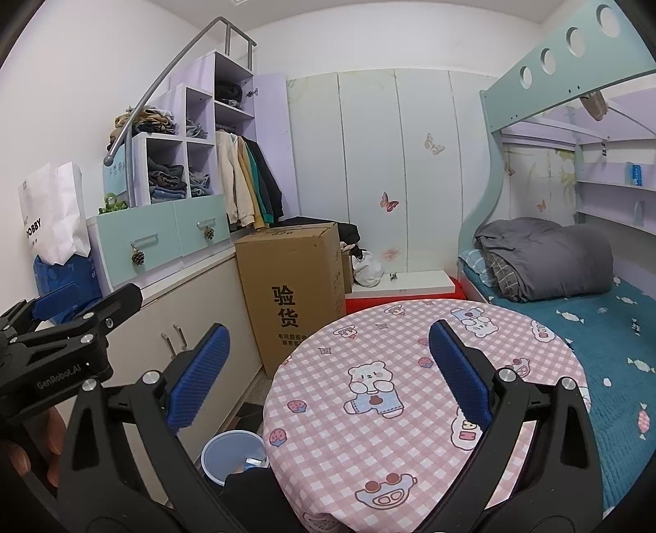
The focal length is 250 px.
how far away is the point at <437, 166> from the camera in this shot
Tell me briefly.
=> The depth is 152.0 cm.
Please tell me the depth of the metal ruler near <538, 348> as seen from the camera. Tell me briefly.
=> I don't see any metal ruler in this image.
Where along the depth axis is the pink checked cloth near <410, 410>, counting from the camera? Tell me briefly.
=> I'd say 29.6 cm.
